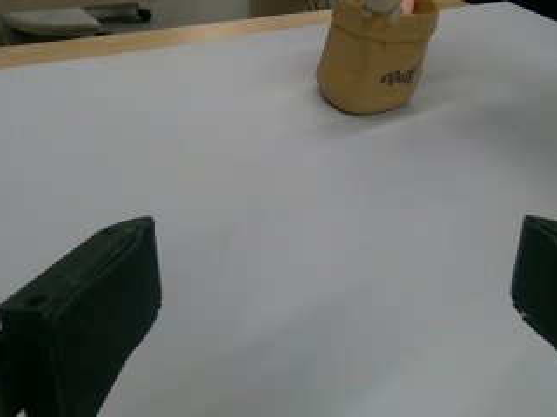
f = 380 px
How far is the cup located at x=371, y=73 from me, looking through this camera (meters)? 0.274 metres.
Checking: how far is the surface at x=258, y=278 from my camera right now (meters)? 0.186 metres.
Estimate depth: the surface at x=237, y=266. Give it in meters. 0.191 metres.
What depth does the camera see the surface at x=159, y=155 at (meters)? 0.249 metres.
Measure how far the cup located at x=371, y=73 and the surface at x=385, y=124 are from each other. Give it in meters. 0.042 metres.
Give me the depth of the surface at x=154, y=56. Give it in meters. 0.349 metres.
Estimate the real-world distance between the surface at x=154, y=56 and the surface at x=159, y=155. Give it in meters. 0.149 metres.
